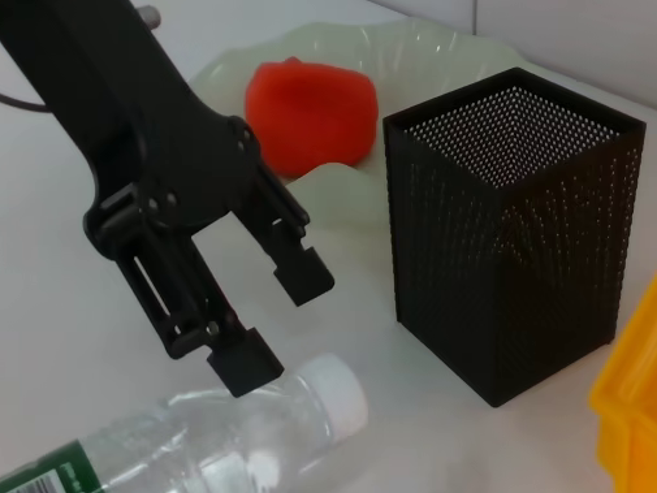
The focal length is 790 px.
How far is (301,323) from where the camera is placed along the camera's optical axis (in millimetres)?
388

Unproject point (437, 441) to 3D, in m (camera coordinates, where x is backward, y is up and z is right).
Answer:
(-0.321, -0.079, 0.044)

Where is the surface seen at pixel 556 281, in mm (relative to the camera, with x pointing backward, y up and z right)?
(-310, -14, 89)

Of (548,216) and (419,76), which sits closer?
(548,216)

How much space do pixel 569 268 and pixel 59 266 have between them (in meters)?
0.28

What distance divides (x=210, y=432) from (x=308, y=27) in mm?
360

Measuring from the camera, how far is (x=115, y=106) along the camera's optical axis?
235 millimetres

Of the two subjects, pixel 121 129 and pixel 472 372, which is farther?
pixel 472 372

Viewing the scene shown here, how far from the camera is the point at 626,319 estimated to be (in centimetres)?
36.8

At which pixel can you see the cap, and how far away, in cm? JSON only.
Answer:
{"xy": [333, 390], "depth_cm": 28.9}

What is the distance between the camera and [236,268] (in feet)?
1.41

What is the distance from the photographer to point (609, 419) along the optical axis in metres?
0.25

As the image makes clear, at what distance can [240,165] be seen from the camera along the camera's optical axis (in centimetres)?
25.8

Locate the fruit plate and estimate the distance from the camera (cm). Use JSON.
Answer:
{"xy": [431, 46], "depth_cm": 54.4}

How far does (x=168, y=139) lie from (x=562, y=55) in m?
0.42

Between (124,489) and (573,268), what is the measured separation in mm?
184

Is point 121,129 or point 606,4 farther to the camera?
point 606,4

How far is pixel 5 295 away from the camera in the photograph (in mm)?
428

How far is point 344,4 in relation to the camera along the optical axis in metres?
0.76

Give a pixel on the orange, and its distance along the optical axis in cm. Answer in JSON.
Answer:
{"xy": [311, 111], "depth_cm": 47.2}
